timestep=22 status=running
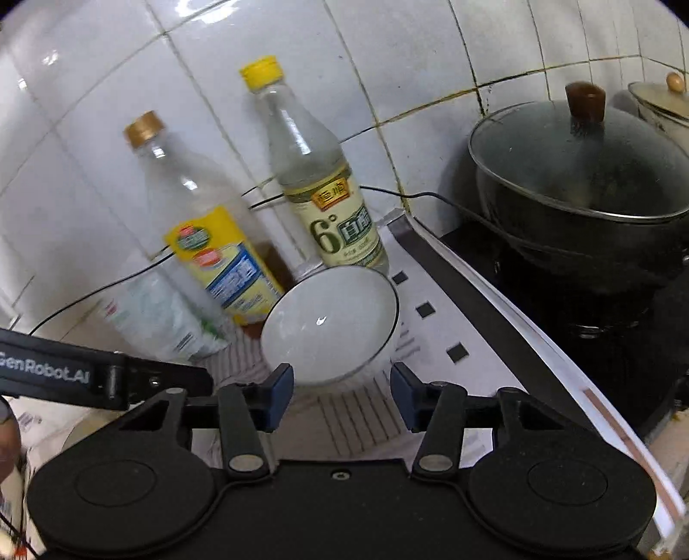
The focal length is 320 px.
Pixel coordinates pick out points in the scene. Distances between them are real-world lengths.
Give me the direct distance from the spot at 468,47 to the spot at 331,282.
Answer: approx 0.345 metres
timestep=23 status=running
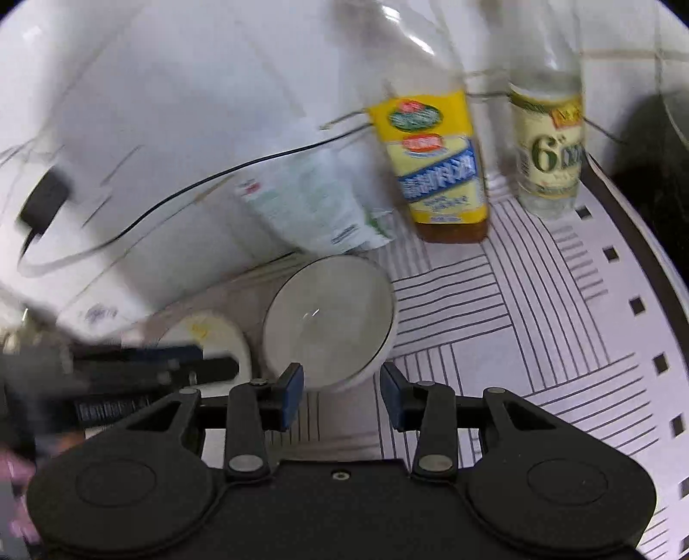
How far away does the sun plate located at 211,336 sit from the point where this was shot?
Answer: Estimated at 0.345 metres.
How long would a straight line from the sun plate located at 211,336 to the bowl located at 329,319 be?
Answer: Around 0.151 metres, point to point.
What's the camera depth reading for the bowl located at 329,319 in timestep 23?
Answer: The depth is 0.290 metres.
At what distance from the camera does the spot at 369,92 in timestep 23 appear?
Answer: Roughly 0.202 metres from the viewpoint.
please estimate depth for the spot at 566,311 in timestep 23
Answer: About 0.224 metres from the camera.
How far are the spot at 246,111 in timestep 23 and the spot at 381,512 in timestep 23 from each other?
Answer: About 0.311 metres.
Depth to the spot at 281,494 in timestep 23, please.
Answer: It's 0.049 metres away.
